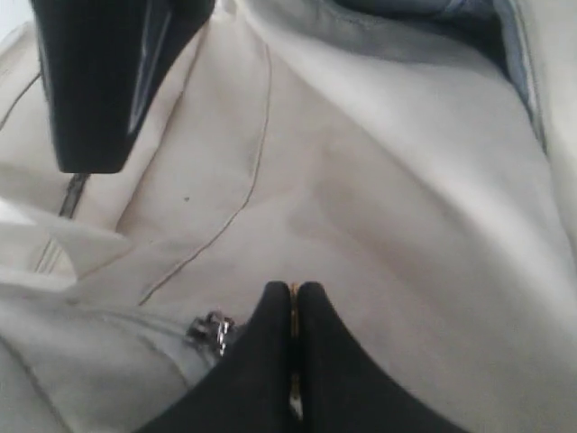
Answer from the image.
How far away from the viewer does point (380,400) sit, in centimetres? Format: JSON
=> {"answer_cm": 6.7}
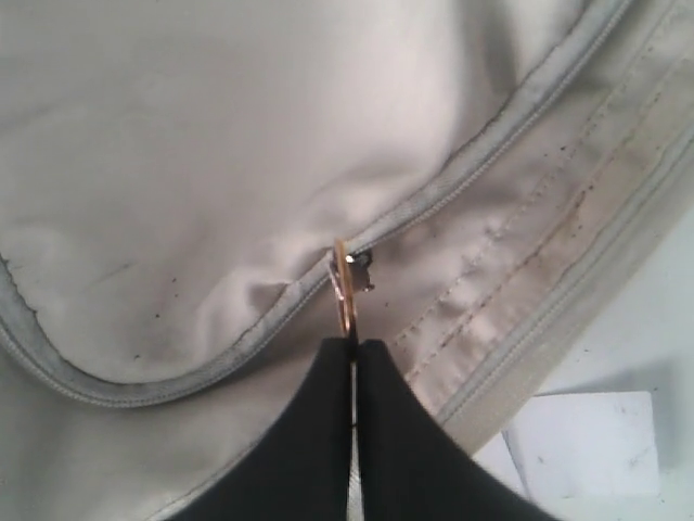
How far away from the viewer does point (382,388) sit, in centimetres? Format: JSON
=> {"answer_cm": 9.3}
